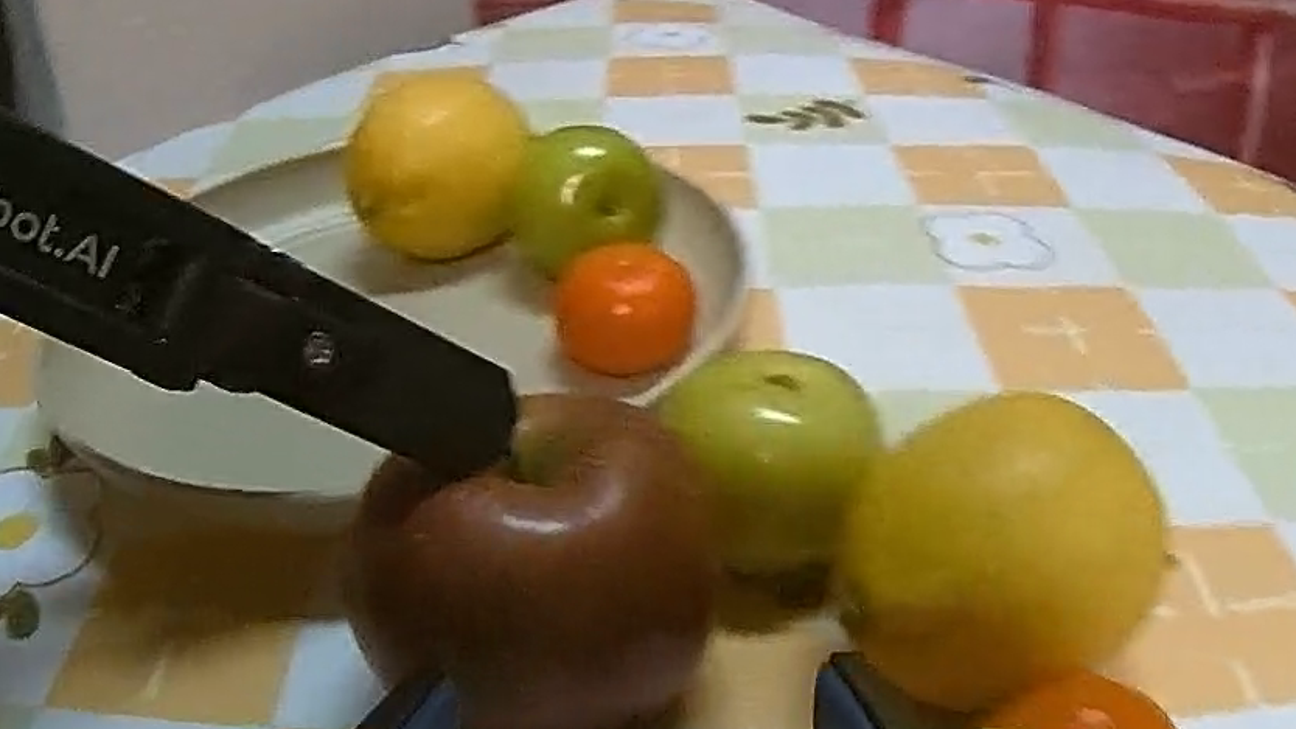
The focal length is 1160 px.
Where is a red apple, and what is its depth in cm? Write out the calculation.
Pixel: (555, 583)
Opposite edges: (356, 635), (710, 517)
Span in pixels = √((710 − 356)² + (635 − 517)²) = 373 px
True span ≈ 6.2 cm
Depth = focal length × true span / span in pixels = 1160 × 6.2 / 373 = 19.3 cm
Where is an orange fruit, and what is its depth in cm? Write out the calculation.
Pixel: (625, 303)
Opposite edges: (553, 310), (695, 310)
Span in pixels = 695 − 553 = 142 px
True span ≈ 3.6 cm
Depth = focal length × true span / span in pixels = 1160 × 3.6 / 142 = 29.4 cm
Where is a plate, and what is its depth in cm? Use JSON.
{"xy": [227, 443], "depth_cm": 28.2}
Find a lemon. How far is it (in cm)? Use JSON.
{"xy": [1004, 541], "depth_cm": 18.3}
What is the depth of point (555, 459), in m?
0.191
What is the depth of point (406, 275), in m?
0.347
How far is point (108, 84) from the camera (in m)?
1.220
